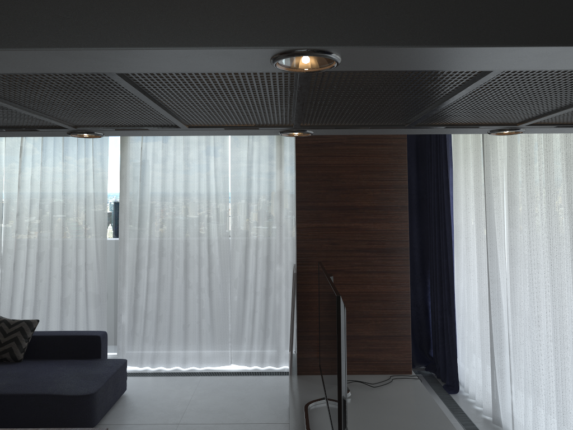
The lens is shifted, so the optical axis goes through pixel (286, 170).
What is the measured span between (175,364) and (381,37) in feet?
17.4

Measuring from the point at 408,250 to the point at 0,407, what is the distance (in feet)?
10.5

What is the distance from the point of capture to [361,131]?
2.47 feet

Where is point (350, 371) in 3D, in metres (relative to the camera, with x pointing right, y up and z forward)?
(0.44, -1.38, 3.41)

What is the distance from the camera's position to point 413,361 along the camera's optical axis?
5009 millimetres

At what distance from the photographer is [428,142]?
4984 mm

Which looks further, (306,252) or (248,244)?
(248,244)

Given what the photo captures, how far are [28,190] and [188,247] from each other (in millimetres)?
1837

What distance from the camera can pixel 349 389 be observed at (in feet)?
10.0

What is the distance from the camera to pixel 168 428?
12.2 ft

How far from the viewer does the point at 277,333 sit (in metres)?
5.07

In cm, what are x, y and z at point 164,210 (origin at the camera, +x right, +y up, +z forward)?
(-127, -41, 513)

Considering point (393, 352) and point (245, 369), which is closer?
point (393, 352)

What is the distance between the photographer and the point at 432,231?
491cm

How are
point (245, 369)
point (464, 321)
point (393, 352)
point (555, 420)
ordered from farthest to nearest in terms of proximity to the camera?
point (245, 369)
point (464, 321)
point (393, 352)
point (555, 420)

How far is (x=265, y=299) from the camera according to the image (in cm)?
508

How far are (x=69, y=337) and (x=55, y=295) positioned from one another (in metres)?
0.85

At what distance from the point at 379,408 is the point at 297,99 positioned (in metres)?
2.80

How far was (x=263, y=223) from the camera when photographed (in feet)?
17.0

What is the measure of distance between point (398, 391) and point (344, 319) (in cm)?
125

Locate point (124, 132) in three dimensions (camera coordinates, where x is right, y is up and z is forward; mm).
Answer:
(-244, 58, 743)

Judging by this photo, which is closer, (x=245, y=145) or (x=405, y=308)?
(x=405, y=308)

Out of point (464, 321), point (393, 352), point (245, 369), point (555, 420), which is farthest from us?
point (245, 369)
